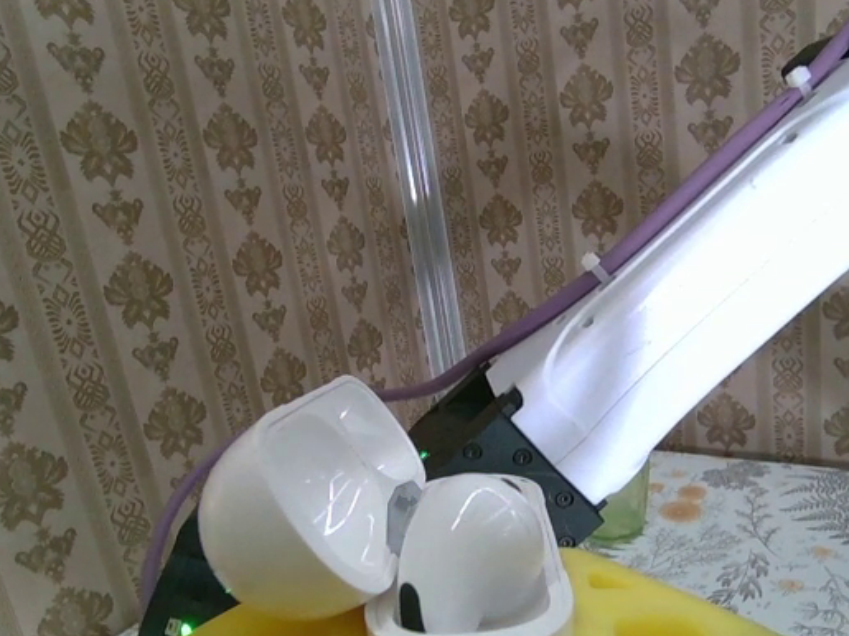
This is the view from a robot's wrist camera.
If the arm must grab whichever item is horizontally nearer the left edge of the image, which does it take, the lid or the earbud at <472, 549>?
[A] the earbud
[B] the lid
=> B
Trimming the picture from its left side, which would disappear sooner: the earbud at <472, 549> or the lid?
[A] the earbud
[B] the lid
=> B
